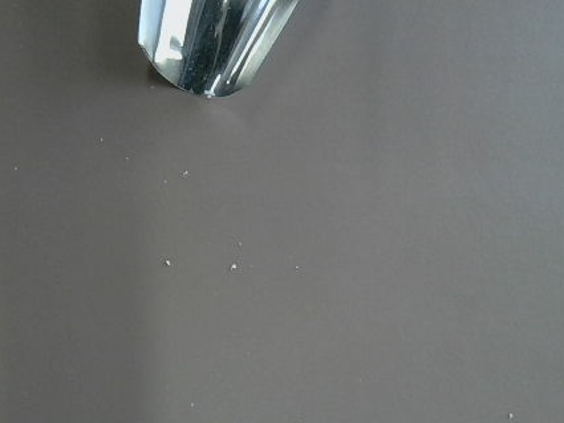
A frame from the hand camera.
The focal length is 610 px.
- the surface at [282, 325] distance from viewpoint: 36.7 centimetres
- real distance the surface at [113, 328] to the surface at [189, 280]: 5.4 centimetres
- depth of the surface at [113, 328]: 36.3 centimetres
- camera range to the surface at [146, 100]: 36.3 centimetres
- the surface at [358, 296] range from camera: 36.9 centimetres
